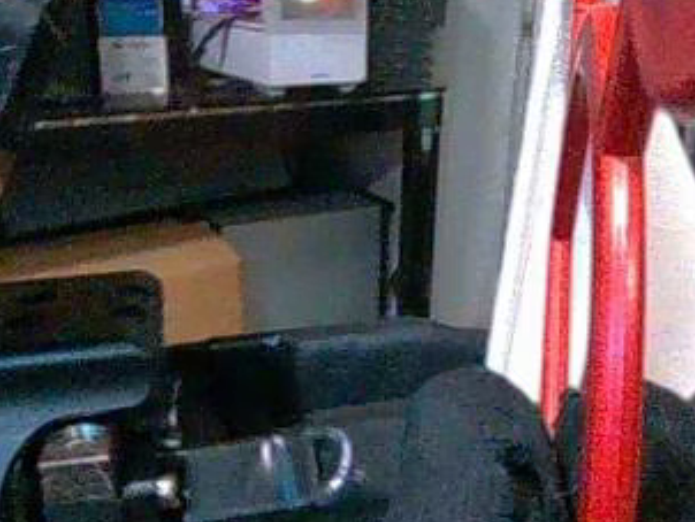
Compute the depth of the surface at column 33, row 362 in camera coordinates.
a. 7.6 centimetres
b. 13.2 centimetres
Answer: b.
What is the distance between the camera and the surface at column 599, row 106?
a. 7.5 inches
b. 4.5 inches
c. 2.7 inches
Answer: c.
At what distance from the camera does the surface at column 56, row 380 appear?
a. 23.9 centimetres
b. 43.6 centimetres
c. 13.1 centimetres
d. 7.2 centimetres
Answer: c.
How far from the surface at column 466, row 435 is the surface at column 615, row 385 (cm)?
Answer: 1.5 centimetres.
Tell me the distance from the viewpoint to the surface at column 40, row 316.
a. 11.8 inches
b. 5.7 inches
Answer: b.
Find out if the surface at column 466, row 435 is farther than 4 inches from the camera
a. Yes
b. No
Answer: b.
